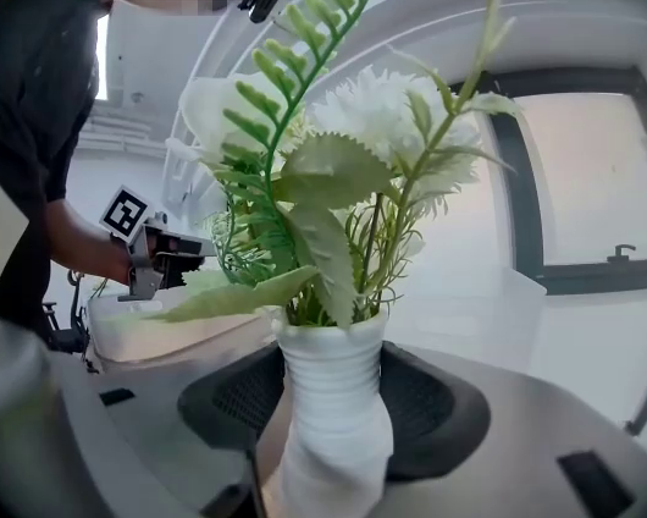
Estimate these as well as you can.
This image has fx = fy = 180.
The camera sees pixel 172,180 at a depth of 1700 millimetres.
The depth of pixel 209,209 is 2003 millimetres.
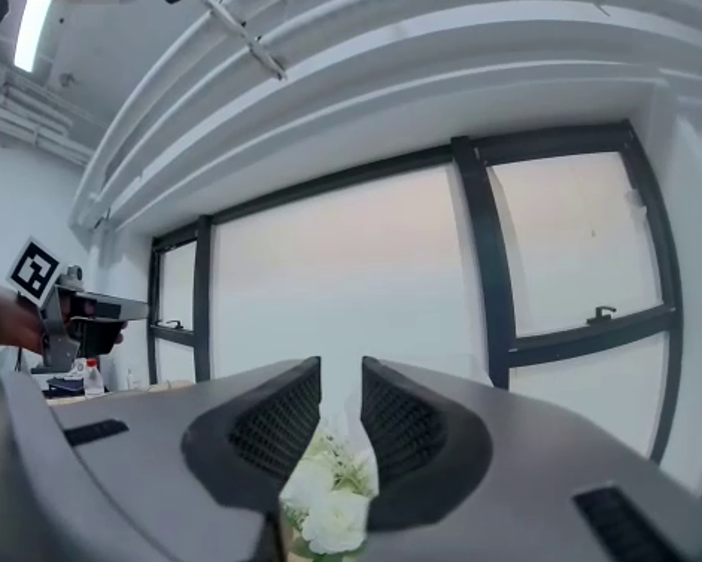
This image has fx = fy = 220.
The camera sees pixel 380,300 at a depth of 971 millimetres.
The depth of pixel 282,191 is 1137 millimetres.
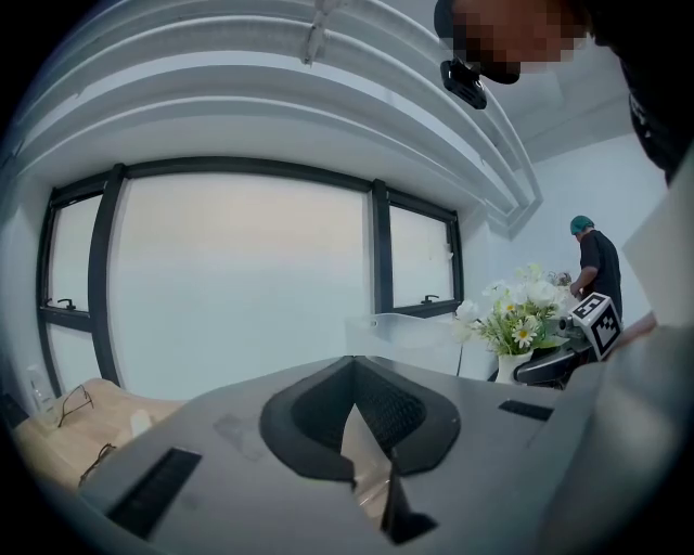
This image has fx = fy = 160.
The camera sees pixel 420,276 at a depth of 1146 millimetres.
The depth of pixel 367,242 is 1009 millimetres.
